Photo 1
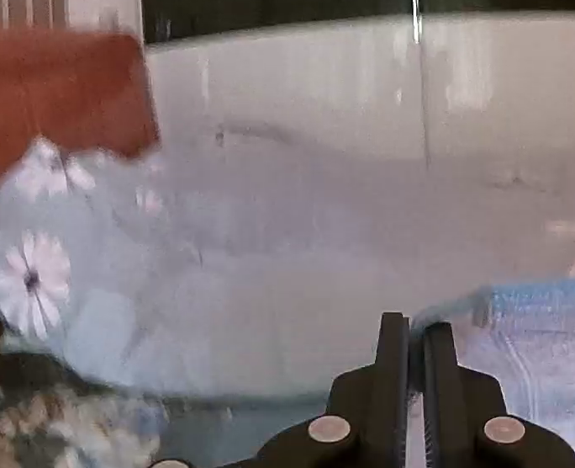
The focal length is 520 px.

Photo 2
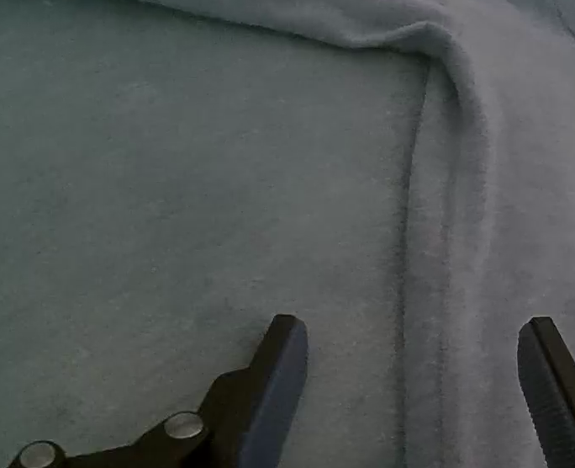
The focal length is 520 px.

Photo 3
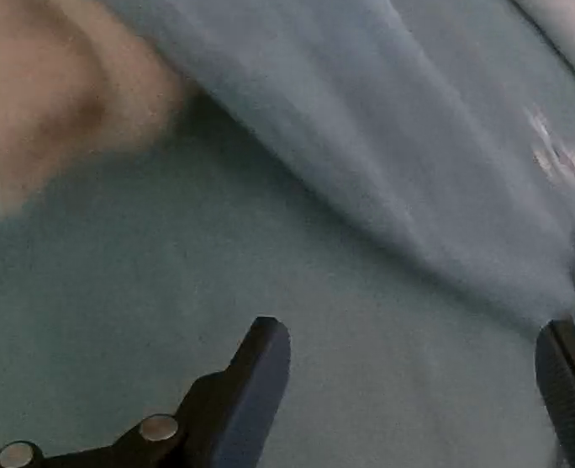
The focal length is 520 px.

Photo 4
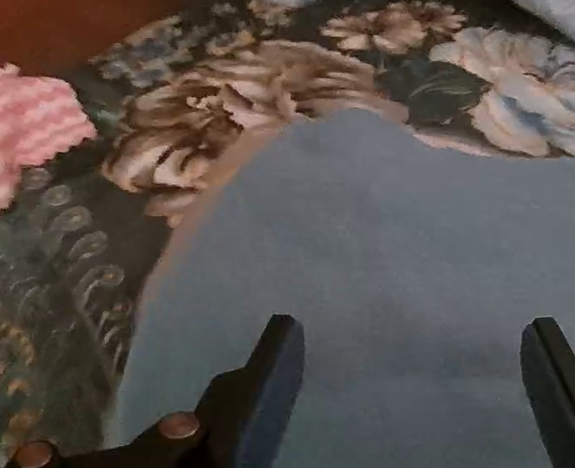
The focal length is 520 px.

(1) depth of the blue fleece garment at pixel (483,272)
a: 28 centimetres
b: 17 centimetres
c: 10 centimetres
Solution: b
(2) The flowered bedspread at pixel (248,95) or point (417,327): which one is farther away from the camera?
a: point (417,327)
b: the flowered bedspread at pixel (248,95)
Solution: b
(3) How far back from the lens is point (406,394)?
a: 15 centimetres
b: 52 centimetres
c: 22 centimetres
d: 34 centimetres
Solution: a
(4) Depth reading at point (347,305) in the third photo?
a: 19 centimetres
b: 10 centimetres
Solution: a
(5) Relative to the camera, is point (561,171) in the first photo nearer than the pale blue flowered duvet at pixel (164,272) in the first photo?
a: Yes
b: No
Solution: b
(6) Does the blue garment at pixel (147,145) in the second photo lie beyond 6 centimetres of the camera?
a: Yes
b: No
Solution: a
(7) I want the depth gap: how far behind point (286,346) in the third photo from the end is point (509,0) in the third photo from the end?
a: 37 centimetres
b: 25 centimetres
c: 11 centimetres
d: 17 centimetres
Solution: d
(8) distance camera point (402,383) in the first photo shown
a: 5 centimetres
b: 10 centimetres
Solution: b
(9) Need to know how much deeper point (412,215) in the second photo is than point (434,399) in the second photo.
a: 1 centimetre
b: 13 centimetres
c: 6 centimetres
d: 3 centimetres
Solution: d
